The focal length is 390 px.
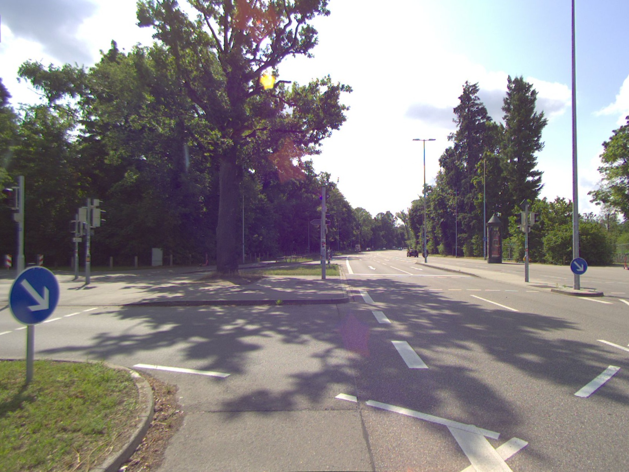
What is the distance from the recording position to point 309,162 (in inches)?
2668

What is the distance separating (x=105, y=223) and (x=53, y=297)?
29677 millimetres

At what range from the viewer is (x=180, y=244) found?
33.4m

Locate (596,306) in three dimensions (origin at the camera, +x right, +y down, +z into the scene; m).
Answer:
(7.11, 1.70, 9.37)

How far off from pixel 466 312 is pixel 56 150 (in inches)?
1288

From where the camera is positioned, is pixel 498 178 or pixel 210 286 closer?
pixel 210 286

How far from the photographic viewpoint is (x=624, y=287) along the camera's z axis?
46.8ft

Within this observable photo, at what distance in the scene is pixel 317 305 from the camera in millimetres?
9906

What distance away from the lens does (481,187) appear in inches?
2571

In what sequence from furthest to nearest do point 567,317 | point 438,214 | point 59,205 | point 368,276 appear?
point 438,214
point 59,205
point 368,276
point 567,317

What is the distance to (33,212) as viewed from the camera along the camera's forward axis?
102 ft

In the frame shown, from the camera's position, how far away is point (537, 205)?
136ft

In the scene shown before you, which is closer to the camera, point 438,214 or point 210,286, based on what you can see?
point 210,286

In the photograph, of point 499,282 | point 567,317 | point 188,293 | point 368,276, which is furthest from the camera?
point 368,276

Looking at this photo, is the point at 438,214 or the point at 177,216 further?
the point at 438,214

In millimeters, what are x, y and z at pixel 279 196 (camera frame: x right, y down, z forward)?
(-5023, -5590, 57227)

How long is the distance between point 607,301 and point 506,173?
1856 inches

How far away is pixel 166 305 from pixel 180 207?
63.2 feet

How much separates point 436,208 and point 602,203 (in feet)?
92.7

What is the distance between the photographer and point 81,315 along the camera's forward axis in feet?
30.5

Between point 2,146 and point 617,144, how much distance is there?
7216cm

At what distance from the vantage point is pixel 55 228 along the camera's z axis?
31.8 metres

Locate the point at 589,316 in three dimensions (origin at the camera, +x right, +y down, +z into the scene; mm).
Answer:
(5995, 1672, 8088)
